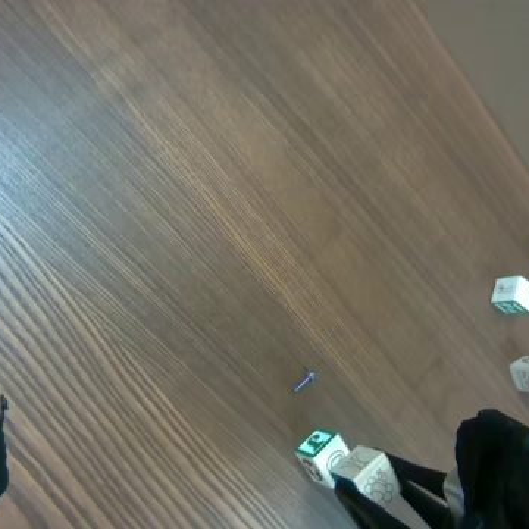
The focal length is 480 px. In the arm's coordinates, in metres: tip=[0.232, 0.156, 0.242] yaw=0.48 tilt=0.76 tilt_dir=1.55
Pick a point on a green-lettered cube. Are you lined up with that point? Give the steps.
Green-lettered cube: pixel (316, 454)
Going straight down, the gripper lands at: (81, 377)
Gap right in the image ≈ 0.173 m
Gap up in the image ≈ -0.057 m
Image right, in the arm's axes = (cos(yaw), sin(yaw)) = (cos(0.48), sin(0.48)) = (0.887, 0.462)
Image up, in the arm's axes = (-sin(yaw), cos(yaw)) = (-0.462, 0.887)
Move = gap right · image right + gap up · image up = 0.173 · (0.887, 0.462) + (-0.057) · (-0.462, 0.887) = (0.180, 0.029) m
Target = tip + move = (0.232, 0.156) + (0.180, 0.029) = (0.412, 0.185) m
Distance to move = √(0.180² + 0.029²) = 0.182 m
Lined up (within 0.02 m)? 0.182 ≥ 0.02, so no
